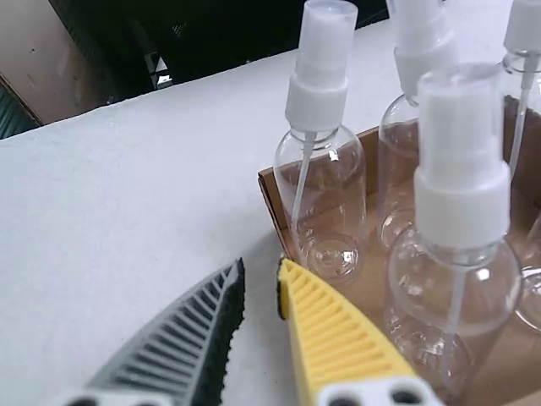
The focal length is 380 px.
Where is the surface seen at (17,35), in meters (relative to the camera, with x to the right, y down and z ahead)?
(-0.571, -0.379, 0.853)

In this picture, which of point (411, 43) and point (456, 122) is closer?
point (456, 122)

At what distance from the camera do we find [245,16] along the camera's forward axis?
472 millimetres

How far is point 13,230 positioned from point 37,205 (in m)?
0.027

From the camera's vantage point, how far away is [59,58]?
1.001 metres

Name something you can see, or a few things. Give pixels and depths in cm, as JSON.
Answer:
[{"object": "box wall", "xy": [270, 194], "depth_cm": 22.5}]

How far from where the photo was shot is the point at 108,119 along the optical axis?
0.386 m

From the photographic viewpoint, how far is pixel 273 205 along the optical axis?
229 mm

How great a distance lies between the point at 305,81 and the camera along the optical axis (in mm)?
137

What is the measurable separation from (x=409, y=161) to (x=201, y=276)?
14.4 centimetres

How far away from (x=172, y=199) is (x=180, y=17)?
0.304 metres

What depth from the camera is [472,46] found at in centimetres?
33.9

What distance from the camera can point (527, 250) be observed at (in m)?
0.214

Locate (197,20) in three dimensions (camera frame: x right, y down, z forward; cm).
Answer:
(-9.5, -23.1, 48.4)

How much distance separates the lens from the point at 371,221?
249 millimetres

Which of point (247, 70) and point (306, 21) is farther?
point (247, 70)

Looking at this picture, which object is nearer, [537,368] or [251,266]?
[537,368]

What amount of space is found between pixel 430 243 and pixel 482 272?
1.9 centimetres
